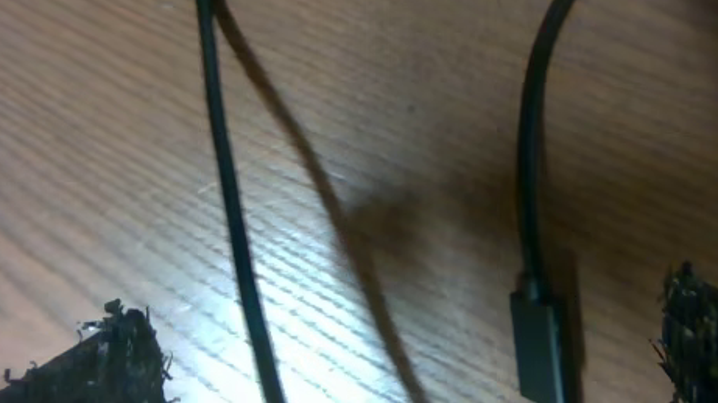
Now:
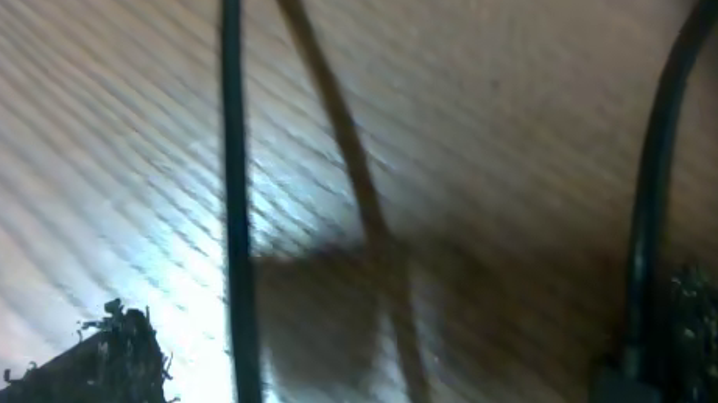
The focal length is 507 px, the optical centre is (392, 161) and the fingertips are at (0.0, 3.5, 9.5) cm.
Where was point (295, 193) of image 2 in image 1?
[280, 212]
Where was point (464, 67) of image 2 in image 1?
[387, 99]
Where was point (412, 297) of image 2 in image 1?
[376, 273]
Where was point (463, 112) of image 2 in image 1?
[391, 133]
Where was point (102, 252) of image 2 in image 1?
[141, 283]
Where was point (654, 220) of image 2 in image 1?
[529, 188]
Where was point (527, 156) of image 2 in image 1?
[442, 157]
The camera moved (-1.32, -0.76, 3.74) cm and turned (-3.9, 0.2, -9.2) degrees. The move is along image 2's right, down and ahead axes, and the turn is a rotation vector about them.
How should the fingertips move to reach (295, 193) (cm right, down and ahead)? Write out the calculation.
Match in image 1: (280, 212)
Lens distortion: small
Corrected for the turn = (280, 212) rotated by (3.9, -0.2, 9.2) degrees = (275, 159)
Disparity in y = 159 − 193 = -34 px
Pixels from centre = 159 − 161 = -2 px
Depth = (focal length × move down − pixels from centre × move ahead) ÷ disparity = (507 × (-0.76) − (-2) × 3.74) ÷ (-34) = (-385.32 − (-7.48)) ÷ (-34) = -377.84 ÷ (-34) = 11.1 cm
Right of the camera = (x − centre x) × depth ÷ focal length = (295 − 392) × 11.1 ÷ 507 = -2.1 cm
Down from the camera = (y − centre y) × depth ÷ focal length = (193 − 161) × 11.1 ÷ 507 = 0.7 cm
Offset = (right, down, depth) − fingertips = (-2.1, 0.7, 11.1) − (0.0, 3.5, 9.5) = (-2.1, -2.8, 1.6) cm
Between the fingers? no
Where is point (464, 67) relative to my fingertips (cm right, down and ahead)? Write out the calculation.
Match in image 1: (387, 99)
Lens distortion: small
Corrected for the turn = (387, 99) rotated by (3.9, -0.2, 9.2) degrees = (398, 64)
Disparity in x = 398 − 464 = -66 px
Pixels from centre = 398 − 392 = 6 px
Depth = (focal length × move right − pixels from centre × move ahead) ÷ disparity = (507 × (-1.32) − 6 × 3.74) ÷ (-66) = (-669.24 − 22.44) ÷ (-66) = -691.68 ÷ (-66) = 10.5 cm
Right of the camera = (x − centre x) × depth ÷ focal length = (464 − 392) × 10.5 ÷ 507 = 1.5 cm
Down from the camera = (y − centre y) × depth ÷ focal length = (67 − 161) × 10.5 ÷ 507 = -1.9 cm
Offset = (right, down, depth) − fingertips = (1.5, -1.9, 10.5) − (0.0, 3.5, 9.5) = (1.5, -5.4, 1.0) cm
Between the fingers? no
